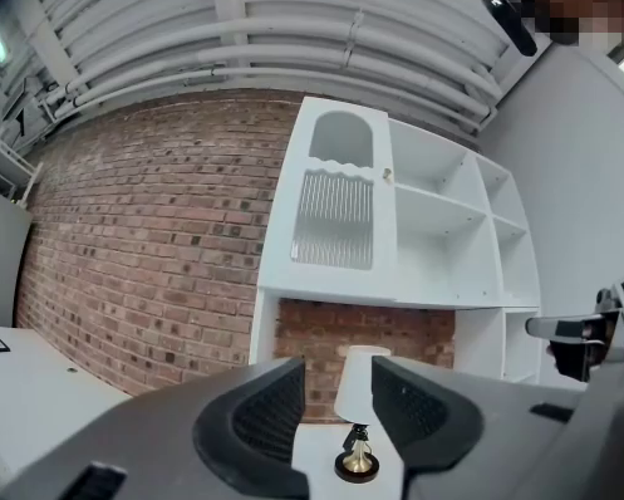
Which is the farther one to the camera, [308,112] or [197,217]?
[197,217]

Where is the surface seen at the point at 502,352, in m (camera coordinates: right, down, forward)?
(0.572, 0.309, 0.356)

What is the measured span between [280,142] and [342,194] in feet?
2.191

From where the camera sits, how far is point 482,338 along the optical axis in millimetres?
447

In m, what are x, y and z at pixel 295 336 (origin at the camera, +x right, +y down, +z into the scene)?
(-0.064, 0.309, 0.647)

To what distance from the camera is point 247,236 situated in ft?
2.477

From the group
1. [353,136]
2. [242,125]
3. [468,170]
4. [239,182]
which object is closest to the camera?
[353,136]

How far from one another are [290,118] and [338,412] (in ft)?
4.342

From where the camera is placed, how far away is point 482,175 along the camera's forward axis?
0.663 meters

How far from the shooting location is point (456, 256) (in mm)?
639

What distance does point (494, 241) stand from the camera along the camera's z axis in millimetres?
471

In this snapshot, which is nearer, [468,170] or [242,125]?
[468,170]

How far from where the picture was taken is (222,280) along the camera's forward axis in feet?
2.289

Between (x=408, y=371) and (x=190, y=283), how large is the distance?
81.2cm

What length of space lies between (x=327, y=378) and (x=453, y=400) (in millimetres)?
691

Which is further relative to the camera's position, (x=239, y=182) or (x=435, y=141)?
(x=239, y=182)

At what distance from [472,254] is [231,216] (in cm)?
96.5

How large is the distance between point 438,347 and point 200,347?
96.3 centimetres

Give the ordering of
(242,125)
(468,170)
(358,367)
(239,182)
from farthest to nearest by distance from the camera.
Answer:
(242,125), (239,182), (468,170), (358,367)

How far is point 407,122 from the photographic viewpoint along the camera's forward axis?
108.0 centimetres

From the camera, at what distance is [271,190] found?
826 mm

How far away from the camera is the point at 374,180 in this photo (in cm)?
47.1

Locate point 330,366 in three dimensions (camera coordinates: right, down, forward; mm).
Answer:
(60, 423, 616)
